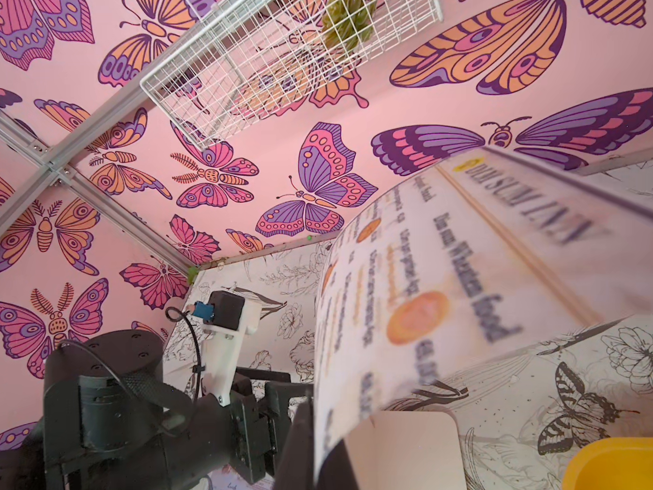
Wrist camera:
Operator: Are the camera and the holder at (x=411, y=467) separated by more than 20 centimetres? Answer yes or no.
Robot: yes
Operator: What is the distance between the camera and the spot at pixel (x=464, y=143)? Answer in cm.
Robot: 50 centimetres
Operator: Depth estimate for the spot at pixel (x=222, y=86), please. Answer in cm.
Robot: 49 centimetres
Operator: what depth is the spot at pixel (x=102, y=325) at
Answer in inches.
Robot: 27 inches
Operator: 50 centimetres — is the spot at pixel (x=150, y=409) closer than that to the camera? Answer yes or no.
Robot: yes
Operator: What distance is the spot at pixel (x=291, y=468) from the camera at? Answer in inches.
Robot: 3 inches
